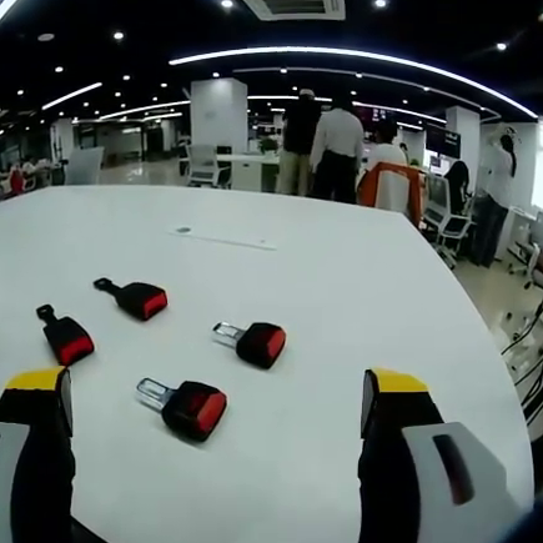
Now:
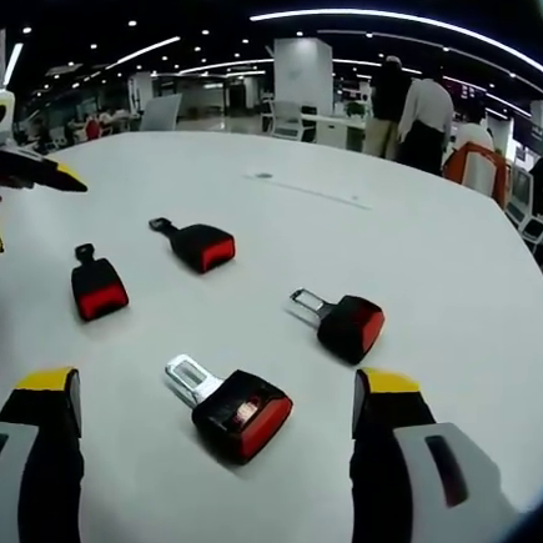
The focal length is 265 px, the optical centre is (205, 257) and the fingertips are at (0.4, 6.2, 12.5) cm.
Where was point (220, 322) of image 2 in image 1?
[165, 354]
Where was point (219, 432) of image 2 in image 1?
[183, 420]
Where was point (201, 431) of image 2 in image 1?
[169, 423]
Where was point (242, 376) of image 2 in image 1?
[189, 384]
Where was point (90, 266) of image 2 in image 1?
[56, 324]
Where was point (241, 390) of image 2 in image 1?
[191, 392]
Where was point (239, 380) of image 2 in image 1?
[187, 386]
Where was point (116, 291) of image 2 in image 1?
[84, 341]
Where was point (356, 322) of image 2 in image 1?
[262, 340]
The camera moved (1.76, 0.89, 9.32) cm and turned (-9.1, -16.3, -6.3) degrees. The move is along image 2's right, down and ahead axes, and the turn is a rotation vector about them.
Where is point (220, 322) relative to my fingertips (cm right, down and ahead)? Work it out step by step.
In image 1: (165, 354)
Lens distortion: too large to triangulate
Estimated depth ≈ 23.8 cm
Right of the camera ≈ 1.4 cm
Down from the camera ≈ 6.0 cm
From the fingertips = (right, down, depth) − fingertips = (1.4, 6.0, 23.8) − (0.4, 6.2, 12.5) = (1.0, -0.2, 11.3) cm
Between the fingers? no
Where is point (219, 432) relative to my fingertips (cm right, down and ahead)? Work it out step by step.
In image 1: (183, 420)
Lens distortion: large, but it mostly cancels out here
Corrected for the turn = (183, 420) rotated by (9.1, 16.3, 6.3) degrees = (243, 369)
Parallax in y = 369 − 432 = -63 px
Pixels from centre = 369 − 257 = 112 px
Depth = (focal length × move down − pixels from centre × move ahead) ÷ parallax = (265 × 0.89 − 112 × 9.32) ÷ (-63) = (235.85 − 1043.84) ÷ (-63) = -807.99 ÷ (-63) = 12.8 cm
Right of the camera ≈ 0.8 cm
Down from the camera ≈ 10.1 cm
From the fingertips = (right, down, depth) − fingertips = (0.8, 10.1, 12.8) − (0.4, 6.2, 12.5) = (0.4, 3.9, 0.3) cm
Between the fingers? no
